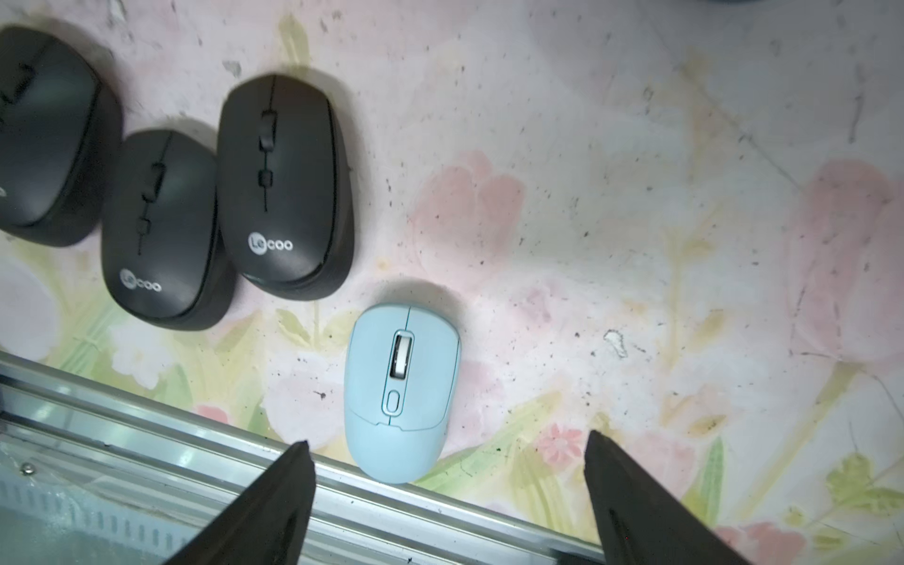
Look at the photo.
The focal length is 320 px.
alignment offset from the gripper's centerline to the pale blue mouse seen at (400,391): 24 millimetres to the left / 27 millimetres down
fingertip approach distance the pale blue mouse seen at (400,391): 53 millimetres
